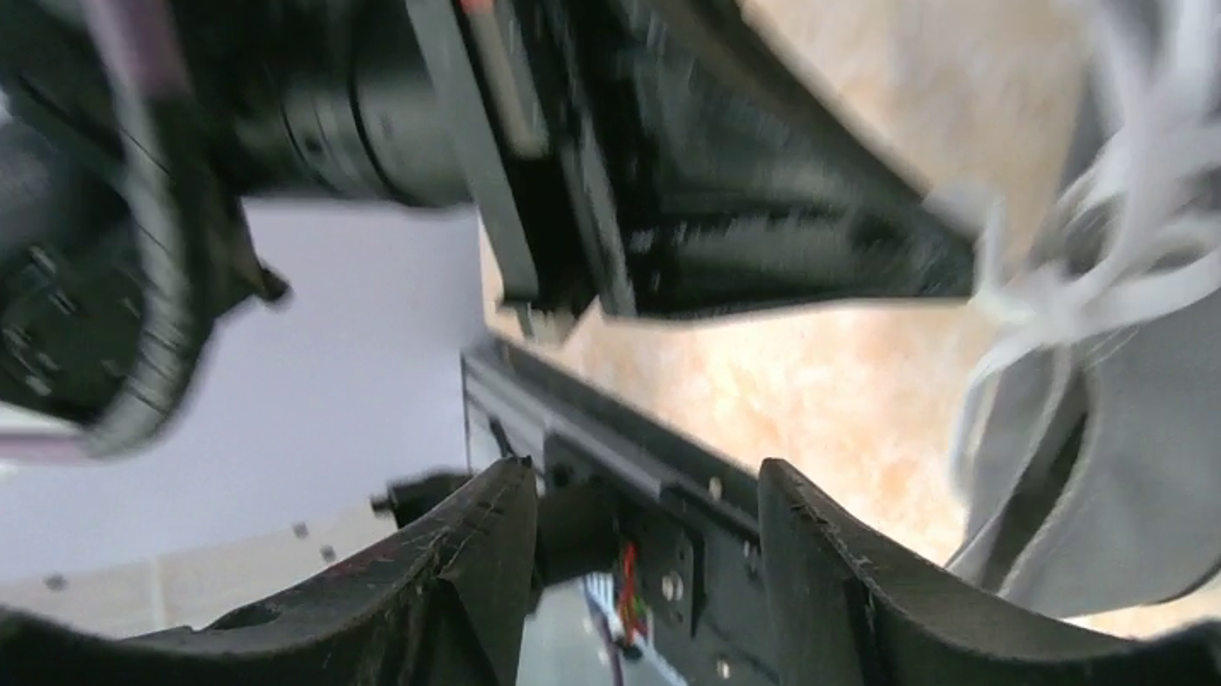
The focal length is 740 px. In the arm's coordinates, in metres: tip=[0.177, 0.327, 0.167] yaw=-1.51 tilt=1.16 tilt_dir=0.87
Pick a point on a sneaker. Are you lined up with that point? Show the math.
Sneaker: at (1201, 386)
Going straight down, the gripper lands at: (976, 411)
Error right in the picture ≈ 0.052 m
Error up in the picture ≈ 0.016 m
Picture right, in the arm's axes = (cos(yaw), sin(yaw)) = (cos(-1.51), sin(-1.51)) = (0.061, -0.998)
Picture up, in the arm's axes = (-sin(yaw), cos(yaw)) = (0.998, 0.061)
Move = error right * picture right + error up * picture up = 0.052 * (0.061, -0.998) + 0.016 * (0.998, 0.061) = (0.019, -0.051) m
Goal = tip + move = (0.177, 0.327) + (0.019, -0.051) = (0.196, 0.276) m
Distance to move = sqrt(0.019^2 + (-0.051)^2) = 0.054 m
Lined up (within 0.02 m)? 0.054 >= 0.02, so no
